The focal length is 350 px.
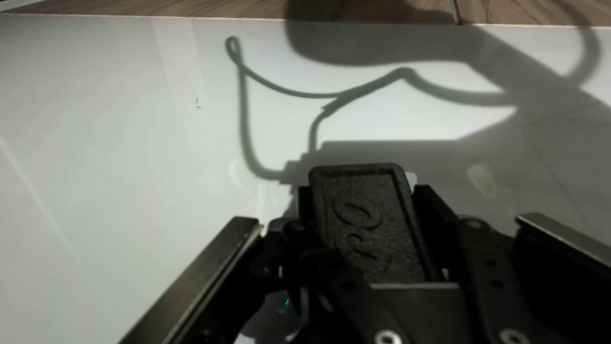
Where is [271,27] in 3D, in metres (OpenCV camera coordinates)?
(-0.049, -0.216, 0.524)

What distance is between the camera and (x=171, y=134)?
0.953ft

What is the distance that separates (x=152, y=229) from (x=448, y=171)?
19.2cm

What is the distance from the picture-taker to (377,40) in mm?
454

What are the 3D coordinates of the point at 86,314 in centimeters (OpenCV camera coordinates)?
(-10.4, 6.8, 16.8)

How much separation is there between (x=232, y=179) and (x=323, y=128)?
8.9 centimetres

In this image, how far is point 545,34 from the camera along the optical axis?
1.455 feet

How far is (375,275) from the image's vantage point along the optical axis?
5.29 inches

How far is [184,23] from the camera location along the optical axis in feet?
1.877

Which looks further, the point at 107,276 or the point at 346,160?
the point at 346,160

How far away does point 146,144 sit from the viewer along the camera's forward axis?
28.1cm

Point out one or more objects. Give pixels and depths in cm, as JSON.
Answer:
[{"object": "felt eraser", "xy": [377, 239], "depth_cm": 14.5}]

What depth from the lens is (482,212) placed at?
0.206 m

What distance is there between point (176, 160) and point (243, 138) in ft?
0.173

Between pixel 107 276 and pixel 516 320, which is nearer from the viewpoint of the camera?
pixel 516 320

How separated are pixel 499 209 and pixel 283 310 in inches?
5.46

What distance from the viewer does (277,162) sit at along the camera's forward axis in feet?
0.828
